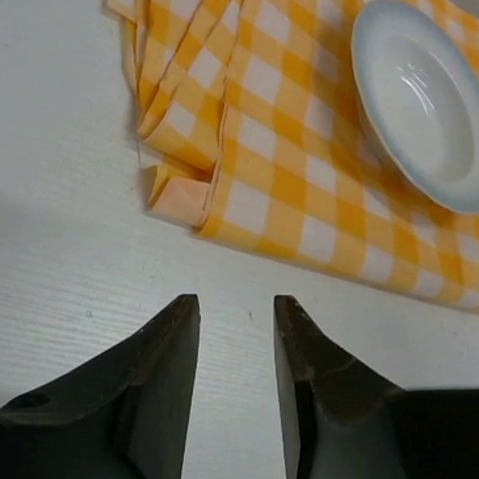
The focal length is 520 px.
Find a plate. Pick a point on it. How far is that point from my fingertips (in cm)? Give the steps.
Where the fingertips would meet: pixel (243, 306), depth: about 14.9 cm
Plate: pixel (427, 118), depth: about 43.7 cm
Forward = object depth - fingertip depth = 43.7 - 14.9 = 28.8 cm
Right of the fingertips: about 14.6 cm
Down from the fingertips: about -12.8 cm
Straight-line distance = sqrt(forward^2 + right^2 + down^2) = sqrt(28.8^2 + 14.6^2 + (-12.8)^2) = 34.7 cm
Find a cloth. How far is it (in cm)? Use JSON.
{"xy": [247, 88], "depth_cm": 32.2}
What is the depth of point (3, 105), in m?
0.236
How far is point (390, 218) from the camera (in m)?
0.364
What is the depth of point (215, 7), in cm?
32.2
